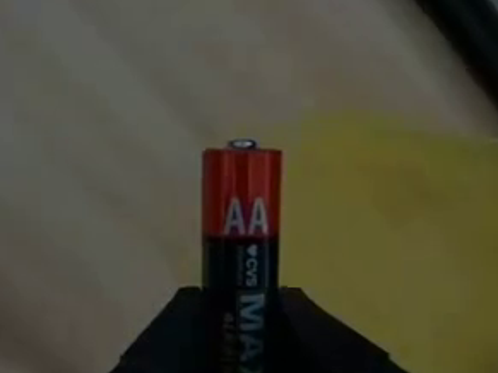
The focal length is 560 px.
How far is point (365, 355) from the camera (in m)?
0.074
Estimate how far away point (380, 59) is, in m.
0.281
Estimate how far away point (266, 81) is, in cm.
26.7
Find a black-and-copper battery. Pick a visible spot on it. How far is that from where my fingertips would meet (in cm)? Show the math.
Where the fingertips would meet: at (237, 309), depth ≈ 10.9 cm
Black-and-copper battery: at (240, 168), depth ≈ 9.5 cm
Forward = object depth − fingertip depth = 9.5 − 10.9 = -1.4 cm
Right of the fingertips ≈ -0.1 cm
Down from the fingertips ≈ -2.6 cm
Straight-line distance = √(forward² + right² + down²) = √((-1.4)² + (-0.1)² + (-2.6)²) = 3.0 cm
